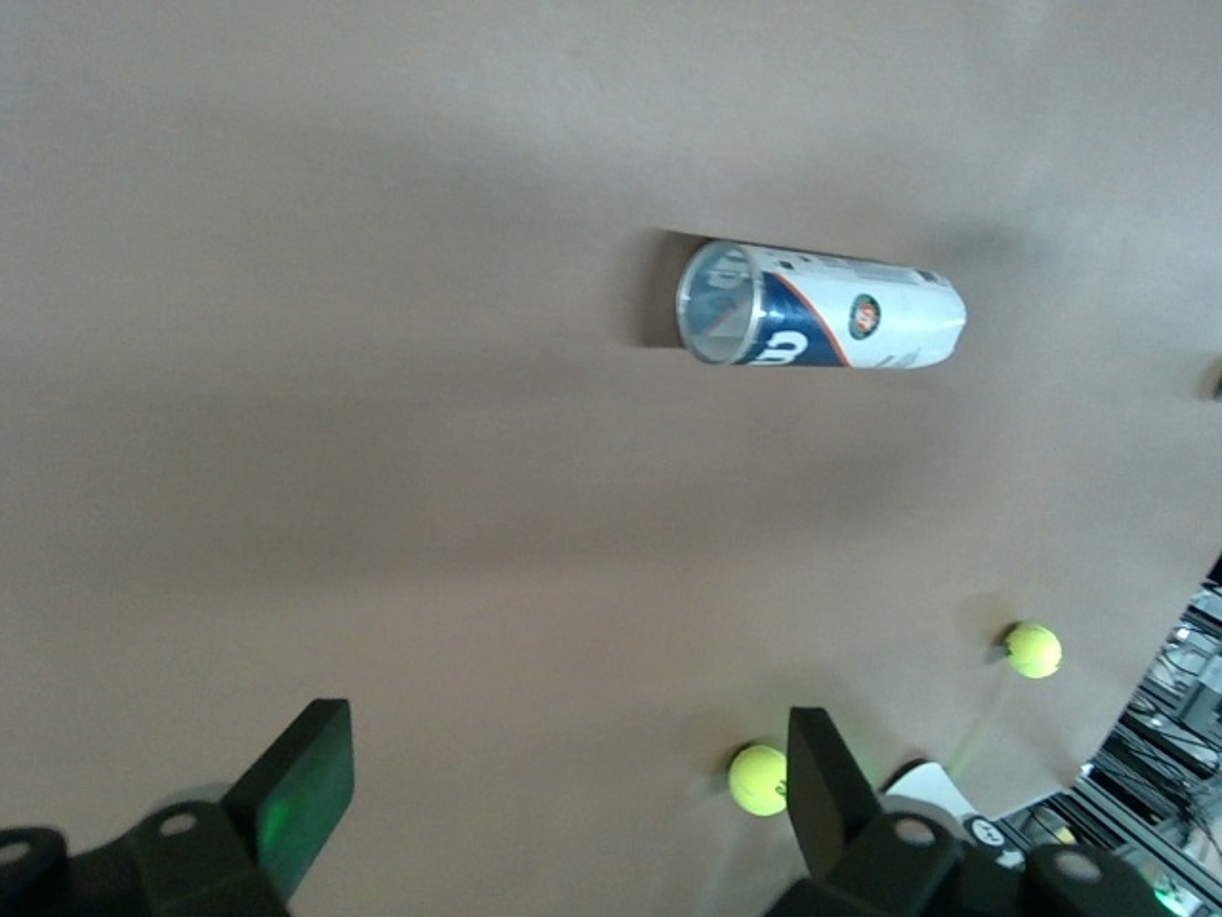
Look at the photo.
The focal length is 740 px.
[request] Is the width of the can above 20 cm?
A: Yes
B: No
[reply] B
